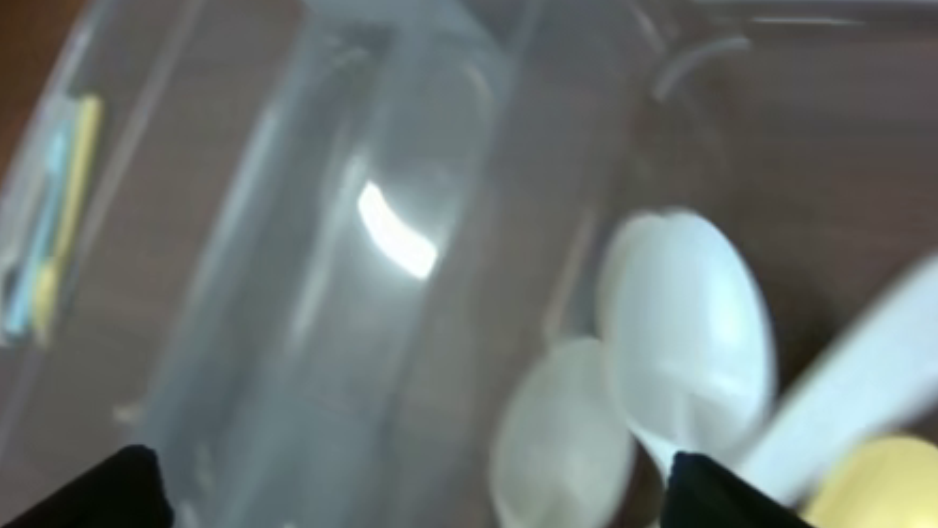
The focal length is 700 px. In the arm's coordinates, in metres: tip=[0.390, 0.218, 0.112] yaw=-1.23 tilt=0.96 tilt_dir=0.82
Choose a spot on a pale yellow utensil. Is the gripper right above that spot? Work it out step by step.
Pale yellow utensil: at (894, 507)
Where the gripper would land: (644, 496)
Error right in the image ≈ 0.054 m
Error up in the image ≈ -0.003 m
Image right, in the arm's axes = (cos(yaw), sin(yaw)) = (cos(-1.23), sin(-1.23)) = (0.334, -0.942)
Image up, in the arm's axes = (-sin(yaw), cos(yaw)) = (0.942, 0.334)
Move = error right × image right + error up × image up = 0.054 × (0.334, -0.942) + (-0.003) × (0.942, 0.334) = (0.015, -0.052) m
New position = tip + move = (0.390, 0.218) + (0.015, -0.052) = (0.405, 0.166) m
Distance to move = √(0.015² + (-0.052)²) = 0.054 m
Lined up (within 0.02 m)? 0.054 ≥ 0.02, so no
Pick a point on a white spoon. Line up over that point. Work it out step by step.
White spoon: at (560, 464)
Where the gripper would land: (644, 496)
Error right in the image ≈ -0.021 m
Error up in the image ≈ 0.009 m
Image right, in the arm's axes = (cos(yaw), sin(yaw)) = (cos(-1.23), sin(-1.23)) = (0.334, -0.942)
Image up, in the arm's axes = (-sin(yaw), cos(yaw)) = (0.942, 0.334)
Move = error right × image right + error up × image up = -0.021 × (0.334, -0.942) + 0.009 × (0.942, 0.334) = (0.001, 0.023) m
New position = tip + move = (0.390, 0.218) + (0.001, 0.023) = (0.391, 0.241) m
Distance to move = √(0.001² + 0.023²) = 0.023 m
Lined up already (within 0.02 m)? 0.023 ≥ 0.02, so no
